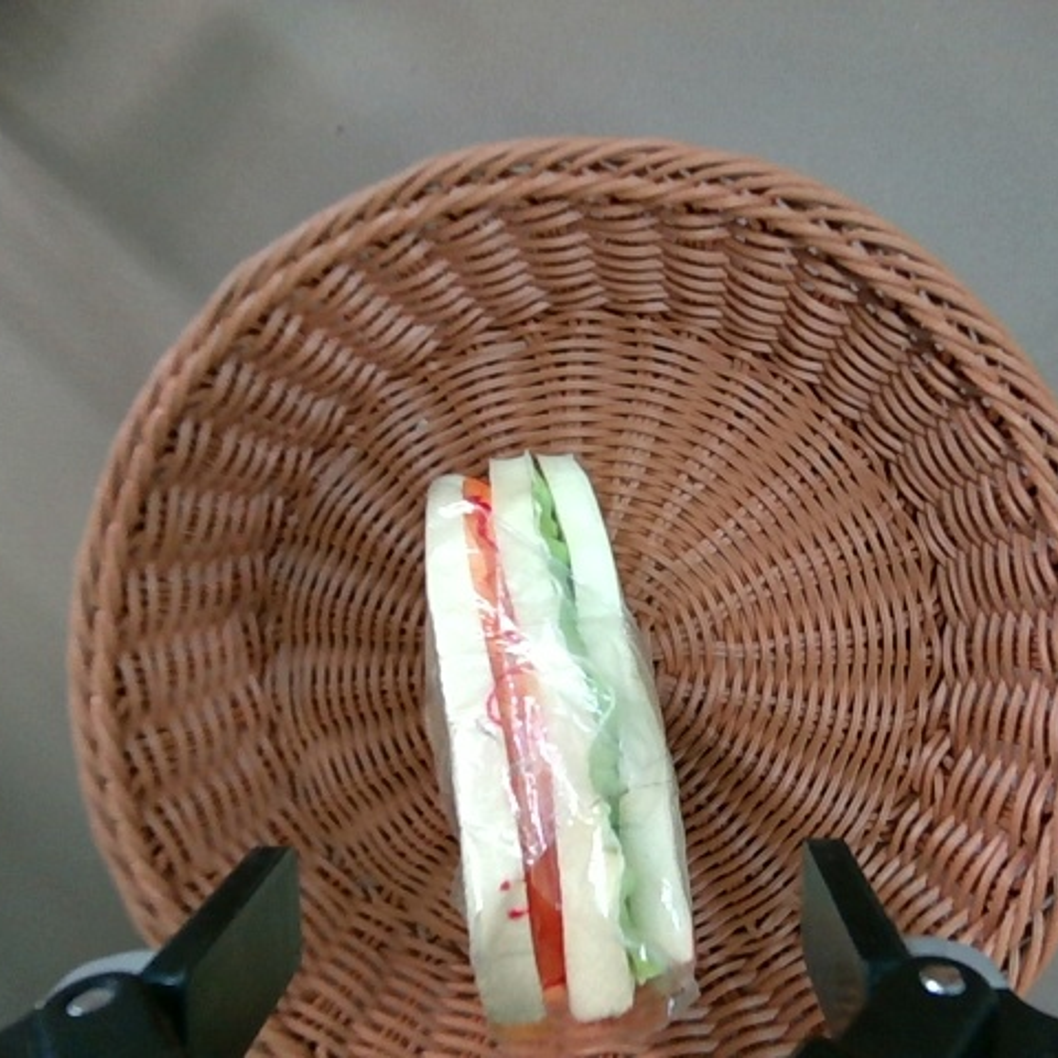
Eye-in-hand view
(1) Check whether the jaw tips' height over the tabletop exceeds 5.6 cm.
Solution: Yep
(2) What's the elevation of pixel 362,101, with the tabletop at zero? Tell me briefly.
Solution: Its height is 0.0 cm.
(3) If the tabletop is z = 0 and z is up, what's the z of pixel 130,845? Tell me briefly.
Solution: It's 5.8 cm up.
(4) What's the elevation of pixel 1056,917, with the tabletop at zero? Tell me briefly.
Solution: Its height is 5.9 cm.
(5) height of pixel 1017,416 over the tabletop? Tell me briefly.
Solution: Its height is 6.1 cm.
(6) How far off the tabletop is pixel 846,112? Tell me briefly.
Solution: Its height is 0.0 cm.
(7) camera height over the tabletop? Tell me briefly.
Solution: The camera is at 28.9 cm.
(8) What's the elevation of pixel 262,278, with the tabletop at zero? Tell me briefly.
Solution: Its height is 5.3 cm.
